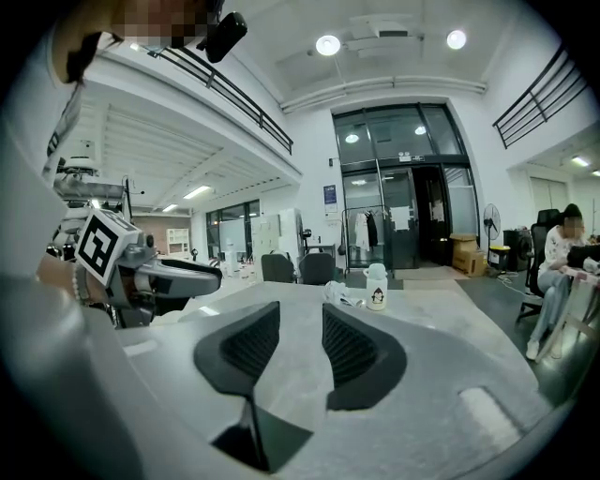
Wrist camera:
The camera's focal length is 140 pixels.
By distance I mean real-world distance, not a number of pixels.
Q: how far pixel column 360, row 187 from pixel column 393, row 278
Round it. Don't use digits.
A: seven feet
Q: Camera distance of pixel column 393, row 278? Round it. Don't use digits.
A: eight feet
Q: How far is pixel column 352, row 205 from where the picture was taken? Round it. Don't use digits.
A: eleven feet
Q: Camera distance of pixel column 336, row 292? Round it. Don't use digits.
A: two feet
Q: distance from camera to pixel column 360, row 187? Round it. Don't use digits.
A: eleven feet
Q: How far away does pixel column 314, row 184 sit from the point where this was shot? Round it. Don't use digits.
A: eleven feet
